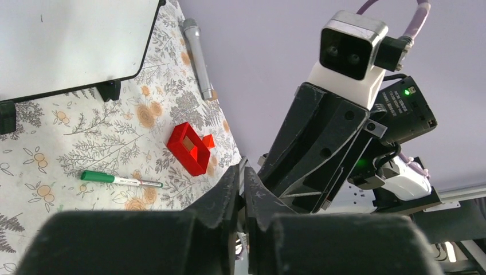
**Want the whiteboard near (73, 41) closer to the image centre? Push it from which side, right or left?**
left

**If you covered the half of the photo that doesn't show the part of the whiteboard near (73, 41), which half would stay visible, right or left?**
left

